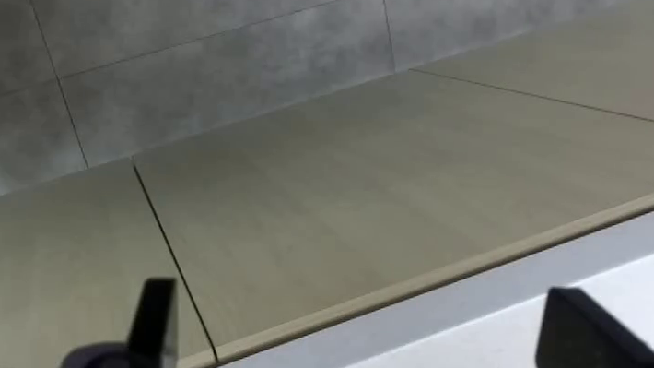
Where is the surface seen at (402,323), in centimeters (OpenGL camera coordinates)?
(4.9, -9.1, -44.7)

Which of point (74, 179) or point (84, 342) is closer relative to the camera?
point (84, 342)

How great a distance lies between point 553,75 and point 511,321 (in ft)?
1.901

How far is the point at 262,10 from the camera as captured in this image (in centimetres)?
114.2

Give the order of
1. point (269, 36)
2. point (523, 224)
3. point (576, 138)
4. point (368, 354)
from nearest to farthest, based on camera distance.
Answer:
point (368, 354), point (523, 224), point (576, 138), point (269, 36)

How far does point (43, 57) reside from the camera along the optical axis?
3.376 ft

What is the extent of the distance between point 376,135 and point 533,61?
0.316 metres

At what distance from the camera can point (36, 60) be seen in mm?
1027

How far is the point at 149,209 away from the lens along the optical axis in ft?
2.612

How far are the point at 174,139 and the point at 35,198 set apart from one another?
0.248m

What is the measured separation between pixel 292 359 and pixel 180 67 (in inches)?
30.88

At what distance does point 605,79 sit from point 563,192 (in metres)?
0.337

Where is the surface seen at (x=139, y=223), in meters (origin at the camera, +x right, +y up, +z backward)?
(-0.215, -0.045, -0.753)

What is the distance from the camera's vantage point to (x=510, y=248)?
52.4 cm

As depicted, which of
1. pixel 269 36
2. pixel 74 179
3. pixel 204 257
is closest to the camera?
pixel 204 257

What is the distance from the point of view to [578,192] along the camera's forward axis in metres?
0.593

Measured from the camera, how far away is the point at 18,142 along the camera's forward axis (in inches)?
41.16

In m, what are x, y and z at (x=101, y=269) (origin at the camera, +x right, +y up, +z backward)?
(-0.225, -0.085, -0.651)

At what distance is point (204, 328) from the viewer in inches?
20.17

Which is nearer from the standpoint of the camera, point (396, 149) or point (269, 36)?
point (396, 149)

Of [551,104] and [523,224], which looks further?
[551,104]

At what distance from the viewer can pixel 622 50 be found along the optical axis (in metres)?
0.990

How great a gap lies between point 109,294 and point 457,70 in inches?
27.74
